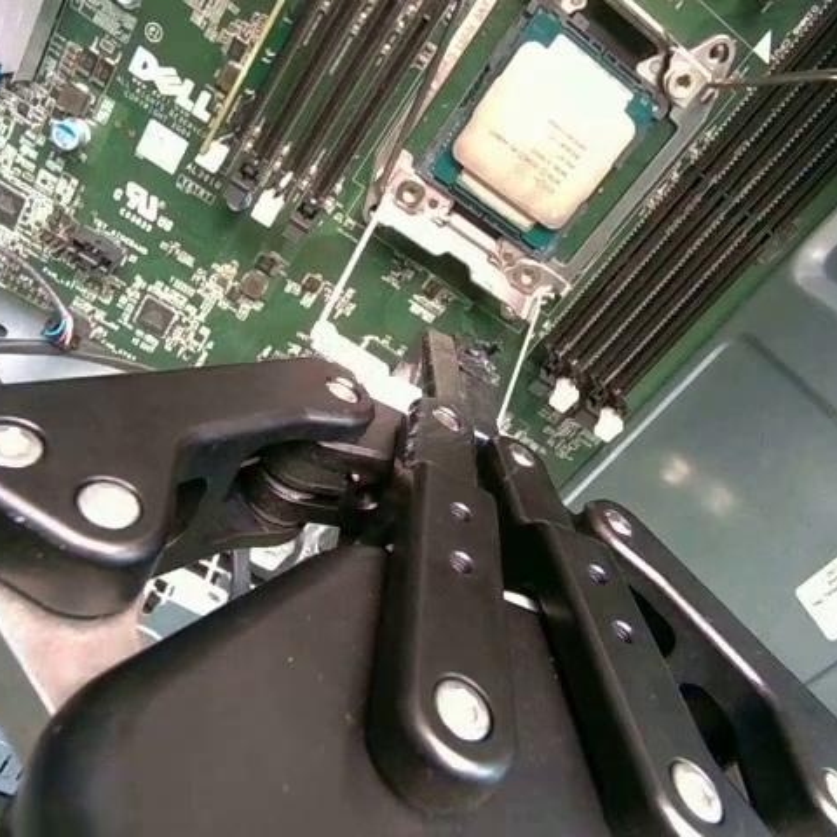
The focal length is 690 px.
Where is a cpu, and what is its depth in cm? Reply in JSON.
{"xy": [551, 122], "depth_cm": 20.0}
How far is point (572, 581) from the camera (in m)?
0.090
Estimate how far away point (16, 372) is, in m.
0.269
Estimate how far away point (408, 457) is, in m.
0.106
